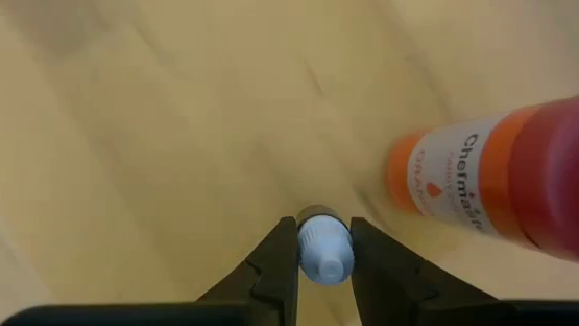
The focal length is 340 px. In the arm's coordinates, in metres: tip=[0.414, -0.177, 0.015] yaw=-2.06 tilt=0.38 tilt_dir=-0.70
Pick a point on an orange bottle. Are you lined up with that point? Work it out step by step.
Orange bottle: pixel (512, 175)
Where the gripper would land: (323, 229)
Error right in the image ≈ 0.033 m
Error up in the image ≈ 0.017 m
Image right, in the arm's axes = (cos(yaw), sin(yaw)) = (cos(-2.06), sin(-2.06)) = (-0.470, -0.883)
Image up, in the arm's axes = (-sin(yaw), cos(yaw)) = (0.883, -0.470)
Move = error right · image right + error up · image up = 0.033 · (-0.470, -0.883) + 0.017 · (0.883, -0.470) = (0.000, -0.037) m
Goal = tip + move = (0.414, -0.177) + (0.000, -0.037) = (0.414, -0.214) m
Distance to move = √(0.000² + (-0.037)²) = 0.037 m
Lined up (within 0.02 m)? 0.037 ≥ 0.02, so no
